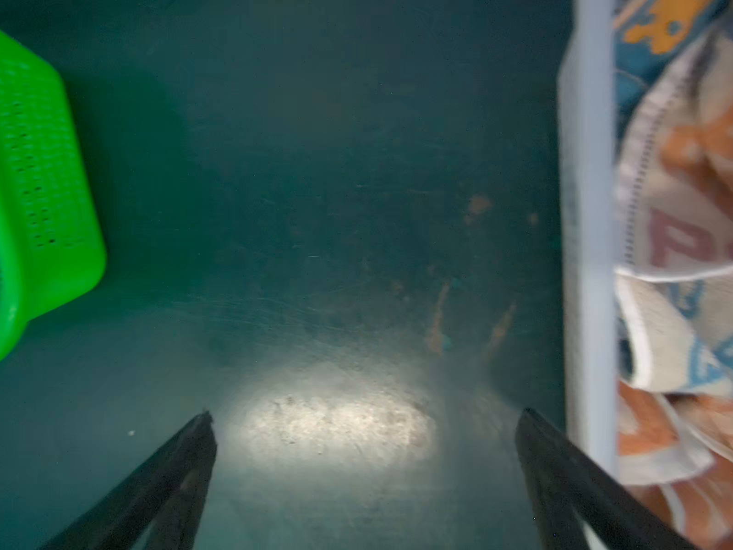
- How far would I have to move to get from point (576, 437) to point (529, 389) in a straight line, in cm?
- 4.2cm
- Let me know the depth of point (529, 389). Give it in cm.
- 25.2cm
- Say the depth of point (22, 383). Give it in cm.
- 30.6cm
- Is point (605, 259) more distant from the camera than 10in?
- No
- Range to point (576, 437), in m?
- 0.242m
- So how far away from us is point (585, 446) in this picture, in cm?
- 15.2cm
